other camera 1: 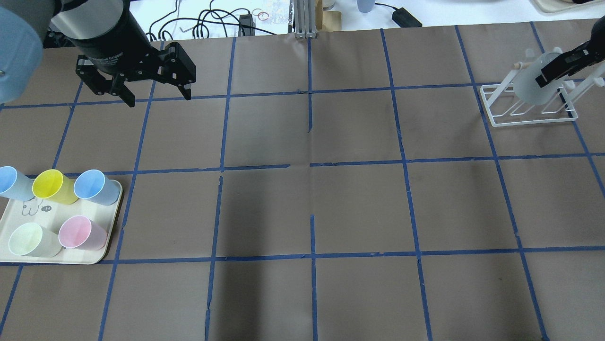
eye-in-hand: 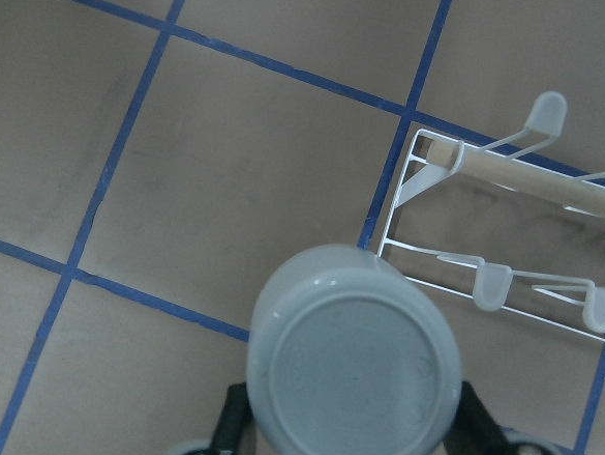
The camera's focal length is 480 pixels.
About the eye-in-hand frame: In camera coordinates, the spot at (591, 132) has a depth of 43.9 centimeters.
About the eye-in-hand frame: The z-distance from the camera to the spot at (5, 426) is 42.1 centimeters.
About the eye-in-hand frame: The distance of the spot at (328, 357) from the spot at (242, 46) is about 38.3 centimeters.
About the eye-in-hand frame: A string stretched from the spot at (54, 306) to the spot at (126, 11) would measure 27.8 centimeters.
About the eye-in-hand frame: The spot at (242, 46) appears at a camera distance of 45.0 centimeters.
